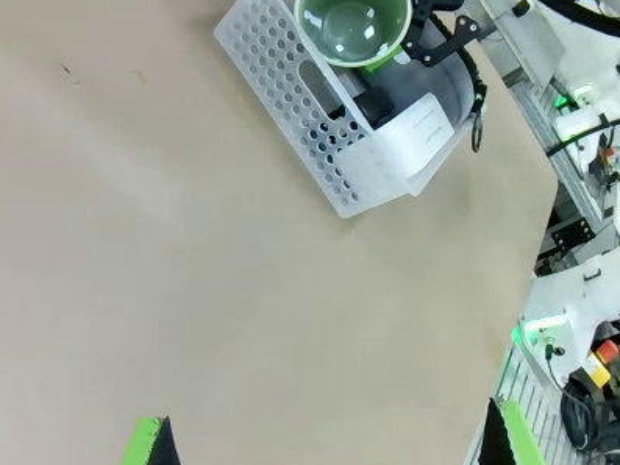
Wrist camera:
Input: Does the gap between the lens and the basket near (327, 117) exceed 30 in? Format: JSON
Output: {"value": false}
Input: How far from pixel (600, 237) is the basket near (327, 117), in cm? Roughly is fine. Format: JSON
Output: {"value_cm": 181}
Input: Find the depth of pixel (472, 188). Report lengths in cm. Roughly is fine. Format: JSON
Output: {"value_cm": 71}
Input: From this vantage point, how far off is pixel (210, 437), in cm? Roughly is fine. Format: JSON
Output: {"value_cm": 30}
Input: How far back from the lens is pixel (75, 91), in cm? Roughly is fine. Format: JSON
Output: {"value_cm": 33}
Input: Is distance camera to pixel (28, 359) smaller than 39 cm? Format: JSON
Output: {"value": true}
